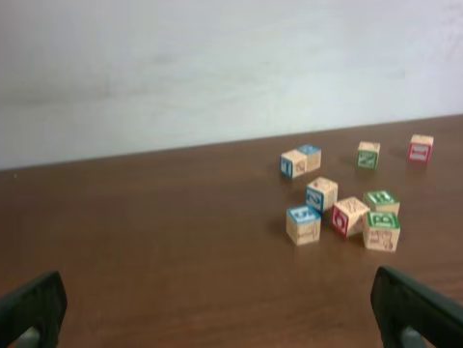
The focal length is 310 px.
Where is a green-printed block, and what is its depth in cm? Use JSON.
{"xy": [381, 220], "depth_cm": 33.9}
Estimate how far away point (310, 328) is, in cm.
27.1
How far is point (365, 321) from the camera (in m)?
0.271
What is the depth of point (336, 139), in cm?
60.6
